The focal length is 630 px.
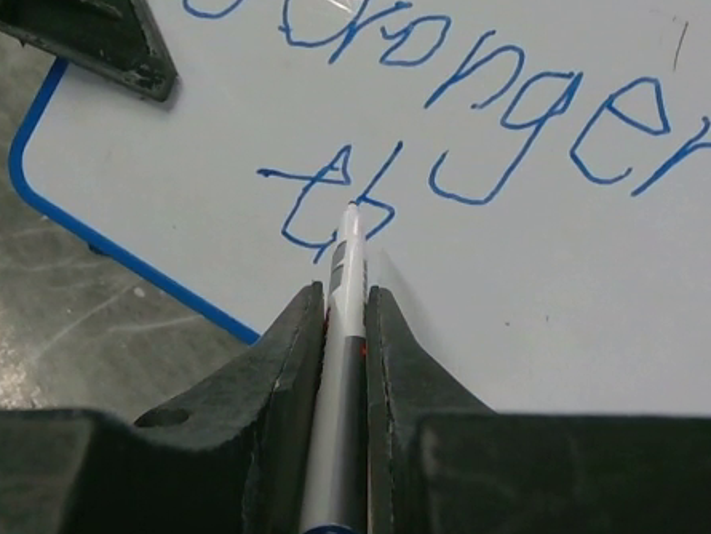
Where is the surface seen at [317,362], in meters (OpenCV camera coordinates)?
(-0.007, 0.018, 0.125)

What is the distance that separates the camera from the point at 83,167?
25.6cm

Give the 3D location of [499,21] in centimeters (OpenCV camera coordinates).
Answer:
(5.3, -9.0, 22.3)

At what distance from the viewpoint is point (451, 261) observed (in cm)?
23.3

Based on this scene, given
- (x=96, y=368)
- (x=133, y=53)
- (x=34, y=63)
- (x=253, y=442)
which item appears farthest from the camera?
(x=34, y=63)

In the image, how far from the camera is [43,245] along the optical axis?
0.44 m

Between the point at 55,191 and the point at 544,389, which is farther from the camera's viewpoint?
the point at 55,191

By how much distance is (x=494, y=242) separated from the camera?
9.05 inches

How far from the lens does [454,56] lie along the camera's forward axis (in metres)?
0.23

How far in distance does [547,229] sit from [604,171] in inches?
1.14

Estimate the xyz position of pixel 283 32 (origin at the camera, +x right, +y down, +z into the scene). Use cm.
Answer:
(-2.8, -9.0, 23.8)

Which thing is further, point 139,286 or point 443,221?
point 139,286

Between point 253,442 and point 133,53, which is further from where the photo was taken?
point 133,53

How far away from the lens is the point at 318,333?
0.421 feet

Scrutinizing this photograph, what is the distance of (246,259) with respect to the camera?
24.5 centimetres

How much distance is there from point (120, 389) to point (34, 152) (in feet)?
0.68

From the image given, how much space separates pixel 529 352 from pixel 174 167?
0.504ft

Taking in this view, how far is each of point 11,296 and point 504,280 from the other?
13.77 inches

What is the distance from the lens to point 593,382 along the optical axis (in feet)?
0.75

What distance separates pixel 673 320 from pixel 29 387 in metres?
0.38

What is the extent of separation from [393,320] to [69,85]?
0.657 feet

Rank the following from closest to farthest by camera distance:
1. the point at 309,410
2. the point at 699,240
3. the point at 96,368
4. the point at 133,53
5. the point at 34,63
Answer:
the point at 309,410, the point at 699,240, the point at 133,53, the point at 96,368, the point at 34,63

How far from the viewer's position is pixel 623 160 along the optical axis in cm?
22.0
